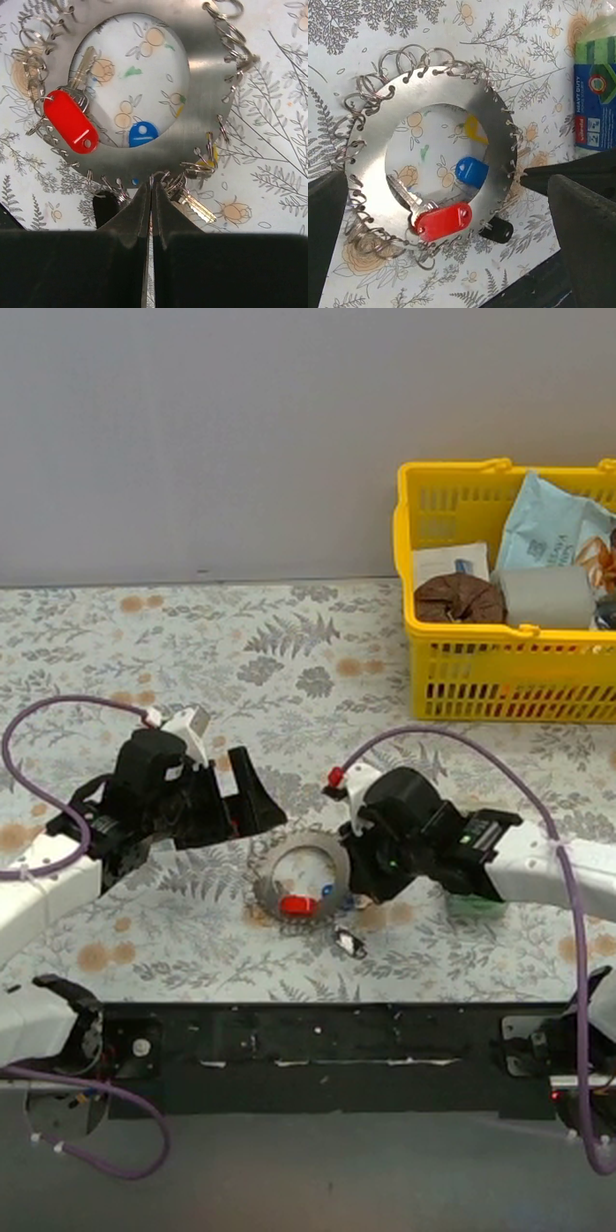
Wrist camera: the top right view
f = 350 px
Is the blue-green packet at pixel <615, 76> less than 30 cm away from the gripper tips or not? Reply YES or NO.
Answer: YES
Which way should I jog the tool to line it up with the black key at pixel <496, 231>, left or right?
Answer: right
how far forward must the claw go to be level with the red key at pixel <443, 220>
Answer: 4.0 cm
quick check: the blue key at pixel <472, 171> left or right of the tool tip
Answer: right
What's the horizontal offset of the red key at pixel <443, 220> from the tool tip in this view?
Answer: left: 0.3 cm
